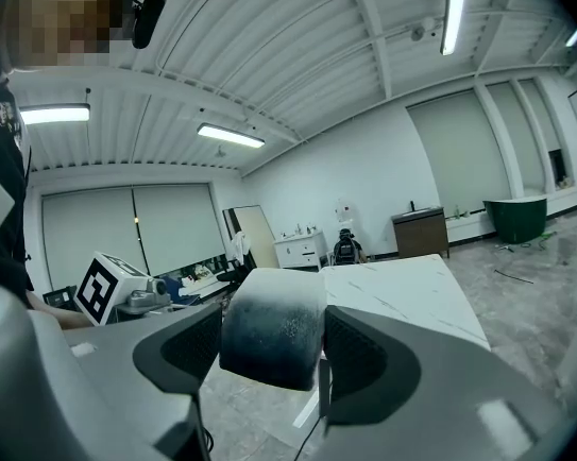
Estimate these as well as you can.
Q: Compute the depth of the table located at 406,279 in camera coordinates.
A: 2.0 ft.
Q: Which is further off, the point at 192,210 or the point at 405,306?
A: The point at 192,210.
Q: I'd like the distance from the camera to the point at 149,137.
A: 5.8 ft.
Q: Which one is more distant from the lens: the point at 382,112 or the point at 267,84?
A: The point at 382,112.
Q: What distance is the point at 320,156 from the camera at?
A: 10.5 ft.
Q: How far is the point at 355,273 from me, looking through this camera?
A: 2.8 ft.
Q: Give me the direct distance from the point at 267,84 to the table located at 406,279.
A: 8.2 ft.
